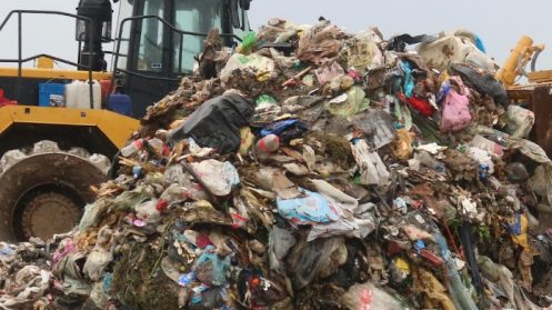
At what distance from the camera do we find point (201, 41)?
12.0 metres

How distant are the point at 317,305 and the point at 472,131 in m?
2.03

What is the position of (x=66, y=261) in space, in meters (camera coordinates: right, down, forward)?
(-1.29, 0.66, 7.81)

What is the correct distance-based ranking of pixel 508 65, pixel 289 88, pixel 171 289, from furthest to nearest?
pixel 508 65
pixel 289 88
pixel 171 289

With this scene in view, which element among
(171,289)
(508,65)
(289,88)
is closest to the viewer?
(171,289)

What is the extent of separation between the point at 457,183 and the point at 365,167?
79 cm

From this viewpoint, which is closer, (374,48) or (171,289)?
(171,289)

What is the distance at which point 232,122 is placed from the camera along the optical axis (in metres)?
7.85

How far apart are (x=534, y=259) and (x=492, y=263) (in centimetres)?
62

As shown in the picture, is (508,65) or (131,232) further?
(508,65)

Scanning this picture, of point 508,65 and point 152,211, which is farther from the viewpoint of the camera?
point 508,65

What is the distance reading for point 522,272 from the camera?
8474 mm

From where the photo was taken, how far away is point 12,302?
7642mm

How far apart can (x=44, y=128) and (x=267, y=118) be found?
154 inches

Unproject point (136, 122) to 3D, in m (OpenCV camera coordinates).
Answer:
(-1.26, -0.29, 11.41)

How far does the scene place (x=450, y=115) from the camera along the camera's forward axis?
337 inches

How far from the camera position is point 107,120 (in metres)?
11.3

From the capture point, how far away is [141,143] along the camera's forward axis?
8.43 metres

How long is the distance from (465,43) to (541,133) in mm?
885

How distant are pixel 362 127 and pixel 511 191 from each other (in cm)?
120

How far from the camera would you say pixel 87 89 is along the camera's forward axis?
39.0 feet

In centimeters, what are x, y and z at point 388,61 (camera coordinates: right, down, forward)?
(76, -63, 850)

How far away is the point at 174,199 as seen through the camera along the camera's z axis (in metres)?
7.33
